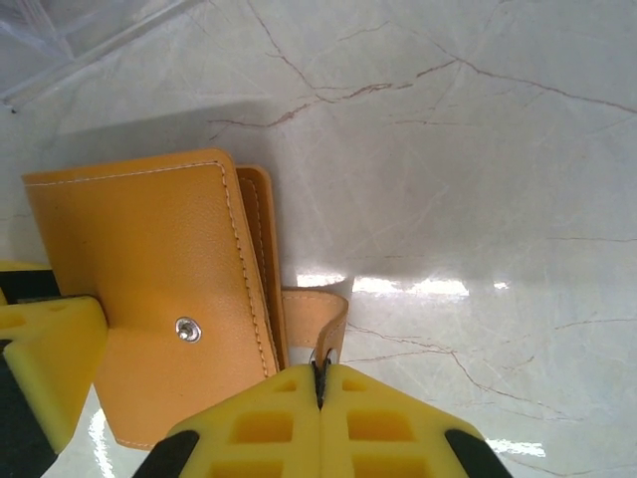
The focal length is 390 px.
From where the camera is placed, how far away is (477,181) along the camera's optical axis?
0.106 meters

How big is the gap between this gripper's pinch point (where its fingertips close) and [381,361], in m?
0.045

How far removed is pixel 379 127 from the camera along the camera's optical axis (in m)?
0.106

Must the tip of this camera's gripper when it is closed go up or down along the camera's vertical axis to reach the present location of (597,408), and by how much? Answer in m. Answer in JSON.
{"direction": "down", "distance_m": 0.019}

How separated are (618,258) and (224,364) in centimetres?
11.8

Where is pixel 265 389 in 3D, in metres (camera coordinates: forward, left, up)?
(0.077, 0.010, -0.030)

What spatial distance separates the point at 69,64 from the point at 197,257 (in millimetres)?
70

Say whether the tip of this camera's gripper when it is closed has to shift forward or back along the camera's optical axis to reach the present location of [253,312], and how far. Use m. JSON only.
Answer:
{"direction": "forward", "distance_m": 0.019}

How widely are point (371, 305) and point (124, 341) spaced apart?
0.083 metres

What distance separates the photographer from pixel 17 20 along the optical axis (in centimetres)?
11.3

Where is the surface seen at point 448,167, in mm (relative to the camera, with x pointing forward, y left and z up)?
(106, -37, 20)

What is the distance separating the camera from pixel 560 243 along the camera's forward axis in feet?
0.353

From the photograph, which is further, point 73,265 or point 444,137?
point 73,265

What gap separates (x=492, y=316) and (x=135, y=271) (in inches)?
4.30

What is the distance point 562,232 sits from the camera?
0.350ft

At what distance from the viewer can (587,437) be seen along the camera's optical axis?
12.8cm

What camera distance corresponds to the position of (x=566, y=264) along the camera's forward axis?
0.109 m

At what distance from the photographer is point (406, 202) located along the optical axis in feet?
0.366

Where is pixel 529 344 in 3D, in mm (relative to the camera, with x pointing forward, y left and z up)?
(120, -67, -32)

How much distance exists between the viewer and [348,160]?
110 millimetres

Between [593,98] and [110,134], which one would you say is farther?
[110,134]

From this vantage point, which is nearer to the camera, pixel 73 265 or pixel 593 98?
pixel 593 98

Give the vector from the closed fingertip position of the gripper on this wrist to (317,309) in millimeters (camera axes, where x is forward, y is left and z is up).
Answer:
(34, 0, 13)

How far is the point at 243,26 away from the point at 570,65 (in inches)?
3.23

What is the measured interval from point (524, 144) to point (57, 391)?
136 millimetres
